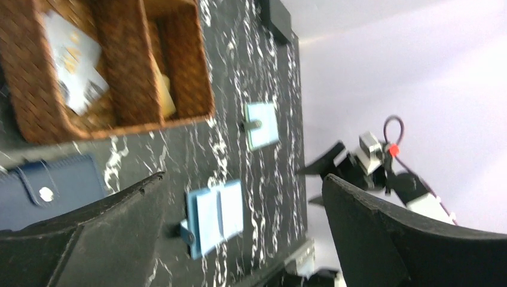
Q: As the frame is displayed, does the brown wicker basket at [144, 31] sit down or up from the card holder at [48, 188]?
A: Up.
Q: The card holder at [48, 188] is fixed in place; which horizontal direction should the brown wicker basket at [144, 31] be shifted to reach it?
A: Left.
